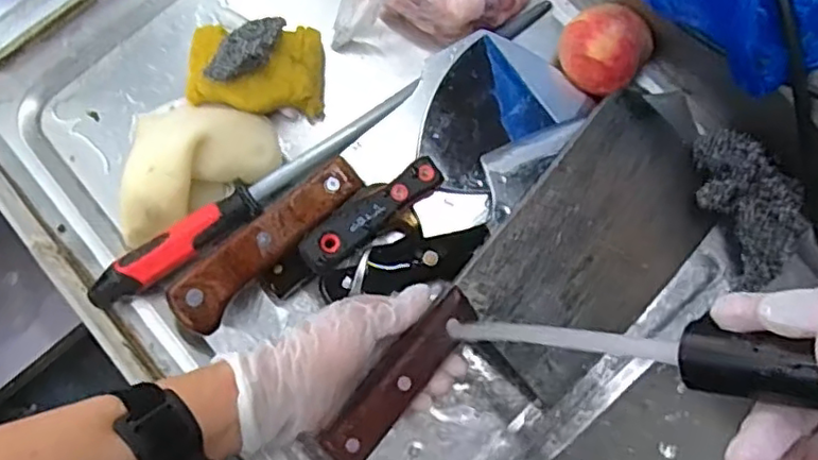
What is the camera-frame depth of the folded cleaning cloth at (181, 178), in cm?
52.0
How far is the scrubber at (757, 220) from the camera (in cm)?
48.9
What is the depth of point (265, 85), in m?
0.521
